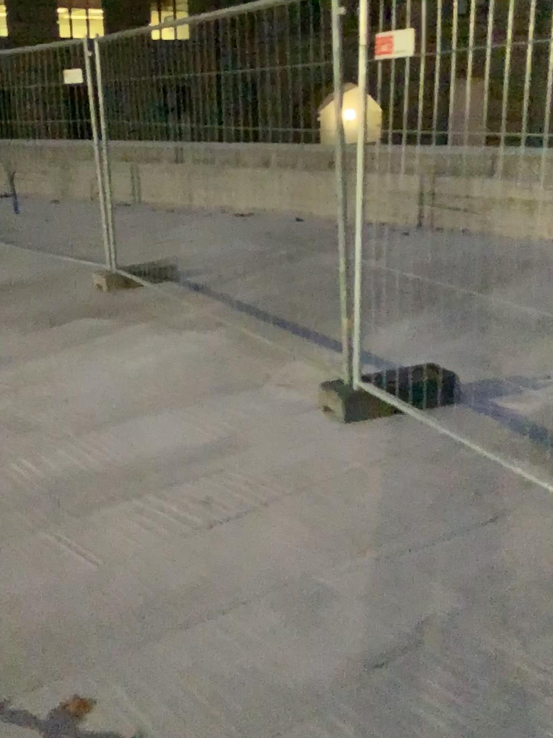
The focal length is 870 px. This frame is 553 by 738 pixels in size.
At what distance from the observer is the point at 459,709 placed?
2.20m

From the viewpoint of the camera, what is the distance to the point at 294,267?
4.59 m

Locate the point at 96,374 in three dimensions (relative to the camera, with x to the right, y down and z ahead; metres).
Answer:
(-1.00, 0.03, 4.80)

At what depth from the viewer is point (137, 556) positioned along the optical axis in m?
2.98

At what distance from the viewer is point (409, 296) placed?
3.69 m

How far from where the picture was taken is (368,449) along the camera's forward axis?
12.6 ft

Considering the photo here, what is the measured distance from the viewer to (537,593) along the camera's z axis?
2691mm

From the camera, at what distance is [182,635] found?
2544 mm

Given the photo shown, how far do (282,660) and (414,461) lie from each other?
145 cm

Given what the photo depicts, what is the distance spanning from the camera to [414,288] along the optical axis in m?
3.65

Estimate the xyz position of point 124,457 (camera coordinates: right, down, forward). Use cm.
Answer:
(-66, 39, 379)

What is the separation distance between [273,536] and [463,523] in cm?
68

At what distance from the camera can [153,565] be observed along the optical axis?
2931mm

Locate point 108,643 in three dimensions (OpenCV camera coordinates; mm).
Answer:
(-480, 782, 2503)

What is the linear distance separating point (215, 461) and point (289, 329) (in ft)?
4.08
